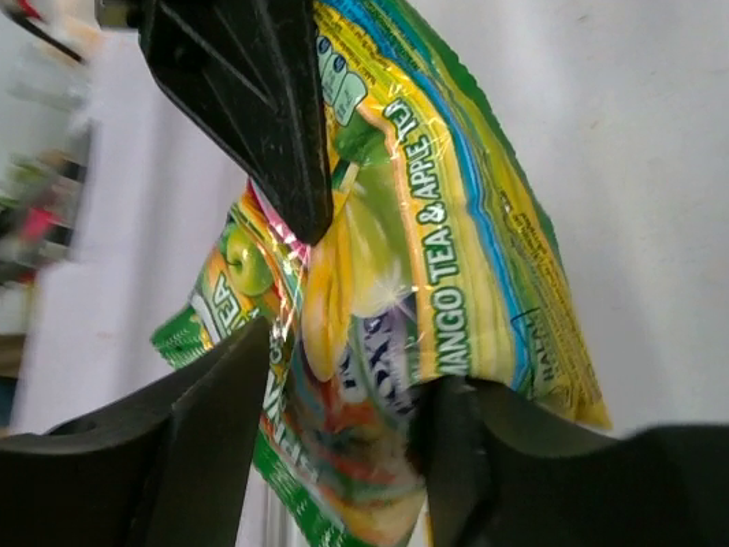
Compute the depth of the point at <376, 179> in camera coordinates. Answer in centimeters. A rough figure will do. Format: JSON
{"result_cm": 12}

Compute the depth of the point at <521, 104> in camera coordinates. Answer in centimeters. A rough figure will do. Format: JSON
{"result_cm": 31}

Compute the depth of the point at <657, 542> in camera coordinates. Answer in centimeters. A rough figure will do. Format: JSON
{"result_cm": 3}

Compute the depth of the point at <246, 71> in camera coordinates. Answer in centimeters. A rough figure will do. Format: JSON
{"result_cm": 14}

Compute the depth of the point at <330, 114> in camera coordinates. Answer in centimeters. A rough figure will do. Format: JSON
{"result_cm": 13}

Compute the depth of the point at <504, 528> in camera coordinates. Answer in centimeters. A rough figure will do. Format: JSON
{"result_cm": 6}

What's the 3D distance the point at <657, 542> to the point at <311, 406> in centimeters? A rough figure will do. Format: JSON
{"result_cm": 10}

